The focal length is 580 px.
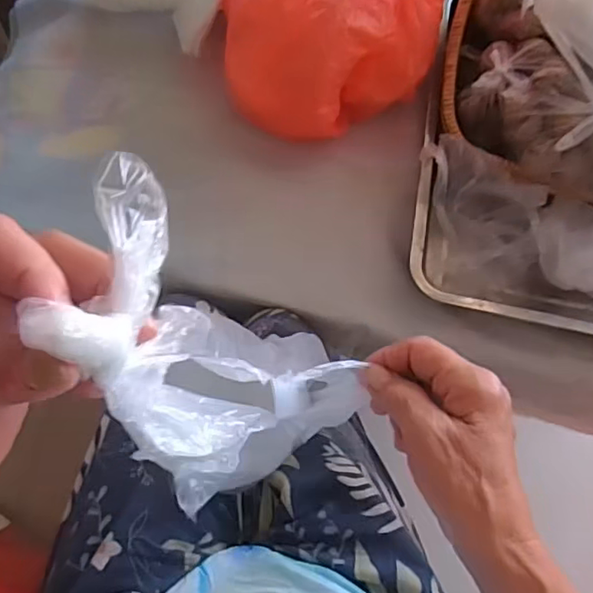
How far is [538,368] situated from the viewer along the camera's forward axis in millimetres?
642

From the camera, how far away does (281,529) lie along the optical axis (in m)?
0.48

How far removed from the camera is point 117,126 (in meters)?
0.67

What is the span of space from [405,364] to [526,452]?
49.24 inches

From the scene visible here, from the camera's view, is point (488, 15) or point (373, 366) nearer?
point (373, 366)

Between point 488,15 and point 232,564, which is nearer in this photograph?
point 232,564

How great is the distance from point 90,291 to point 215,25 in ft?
1.88

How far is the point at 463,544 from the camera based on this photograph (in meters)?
0.30

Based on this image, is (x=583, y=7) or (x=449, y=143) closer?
(x=583, y=7)

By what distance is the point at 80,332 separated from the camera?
0.18 m

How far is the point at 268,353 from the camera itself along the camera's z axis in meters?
0.45

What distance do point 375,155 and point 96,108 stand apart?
13.11 inches

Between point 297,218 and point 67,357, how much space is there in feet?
1.57

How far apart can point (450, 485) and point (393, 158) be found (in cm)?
44.6

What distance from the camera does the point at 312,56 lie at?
57.9cm

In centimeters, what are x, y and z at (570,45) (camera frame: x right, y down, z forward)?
(24.5, -22.6, 53.2)

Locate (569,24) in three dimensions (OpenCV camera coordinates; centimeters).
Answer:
(24.2, -24.3, 52.8)

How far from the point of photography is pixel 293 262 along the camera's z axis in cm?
63.0

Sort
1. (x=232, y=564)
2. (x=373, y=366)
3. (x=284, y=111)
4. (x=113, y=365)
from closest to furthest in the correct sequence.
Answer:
(x=113, y=365), (x=373, y=366), (x=232, y=564), (x=284, y=111)

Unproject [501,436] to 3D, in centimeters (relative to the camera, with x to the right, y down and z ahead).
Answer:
(10.5, 7.3, 31.0)

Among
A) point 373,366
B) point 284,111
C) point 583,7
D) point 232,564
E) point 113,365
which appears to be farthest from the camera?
point 284,111

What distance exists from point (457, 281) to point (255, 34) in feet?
1.10

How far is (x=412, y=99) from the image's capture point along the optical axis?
671 mm
